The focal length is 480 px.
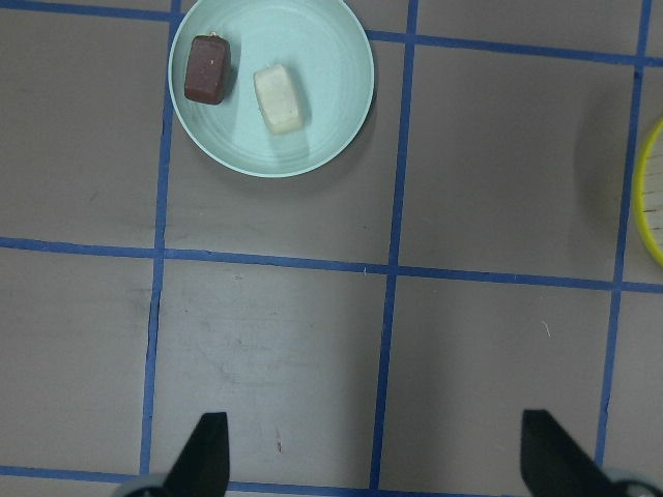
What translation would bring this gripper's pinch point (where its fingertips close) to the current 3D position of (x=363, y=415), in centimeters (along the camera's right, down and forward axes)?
(1.7, 11.9, 34.5)

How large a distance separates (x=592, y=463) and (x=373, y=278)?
15.33 inches

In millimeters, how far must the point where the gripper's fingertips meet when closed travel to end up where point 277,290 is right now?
346

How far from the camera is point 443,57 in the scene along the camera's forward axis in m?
0.497

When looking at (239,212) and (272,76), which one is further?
(239,212)

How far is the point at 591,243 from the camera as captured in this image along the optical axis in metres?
0.508

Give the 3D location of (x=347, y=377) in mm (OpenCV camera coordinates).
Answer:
(12, 137, 504)

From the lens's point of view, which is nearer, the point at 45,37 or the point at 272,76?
the point at 272,76

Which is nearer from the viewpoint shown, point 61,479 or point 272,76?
point 272,76

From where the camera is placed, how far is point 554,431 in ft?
0.422

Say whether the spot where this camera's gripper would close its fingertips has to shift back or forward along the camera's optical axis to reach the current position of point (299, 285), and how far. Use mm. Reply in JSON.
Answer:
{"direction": "forward", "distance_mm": 339}

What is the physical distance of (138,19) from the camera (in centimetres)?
48.5

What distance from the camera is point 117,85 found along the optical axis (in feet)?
1.596

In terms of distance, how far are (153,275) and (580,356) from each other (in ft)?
1.503

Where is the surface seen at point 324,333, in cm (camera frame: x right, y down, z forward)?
(-1.2, 9.0, 50.2)

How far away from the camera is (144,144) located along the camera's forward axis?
489 millimetres

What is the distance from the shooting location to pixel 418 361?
0.506m

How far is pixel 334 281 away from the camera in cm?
50.0

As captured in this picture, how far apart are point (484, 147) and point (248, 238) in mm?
264

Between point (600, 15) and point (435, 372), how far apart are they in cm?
41.5

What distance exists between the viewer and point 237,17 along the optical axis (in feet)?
1.587

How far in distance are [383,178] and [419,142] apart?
53mm

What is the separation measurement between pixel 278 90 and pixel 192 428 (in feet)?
1.158

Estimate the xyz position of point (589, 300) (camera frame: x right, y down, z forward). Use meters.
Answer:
(0.271, 0.057, 0.510)

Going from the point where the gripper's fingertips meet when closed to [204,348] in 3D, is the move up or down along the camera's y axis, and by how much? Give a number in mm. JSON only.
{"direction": "down", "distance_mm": 46}
